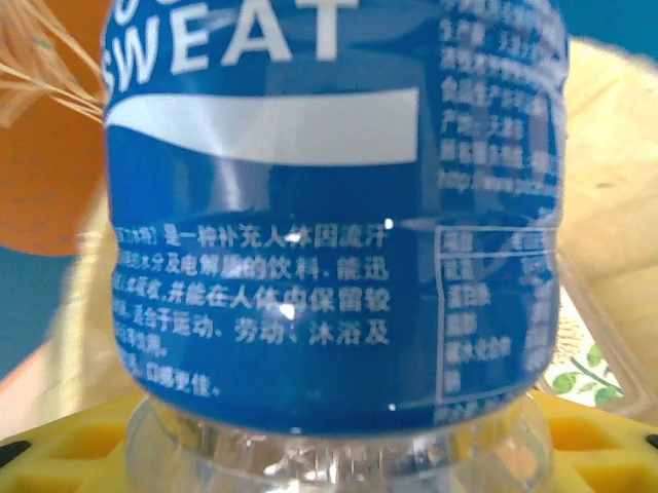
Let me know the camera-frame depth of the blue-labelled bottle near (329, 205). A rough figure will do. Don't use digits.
six centimetres
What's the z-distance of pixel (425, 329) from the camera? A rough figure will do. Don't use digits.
six centimetres
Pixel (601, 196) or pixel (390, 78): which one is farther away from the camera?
pixel (601, 196)
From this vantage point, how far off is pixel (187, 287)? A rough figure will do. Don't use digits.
six centimetres
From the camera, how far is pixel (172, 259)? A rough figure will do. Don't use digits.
six centimetres
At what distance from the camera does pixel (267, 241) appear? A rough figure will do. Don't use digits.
six centimetres
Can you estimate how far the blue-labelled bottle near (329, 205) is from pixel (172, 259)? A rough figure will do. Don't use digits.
three centimetres
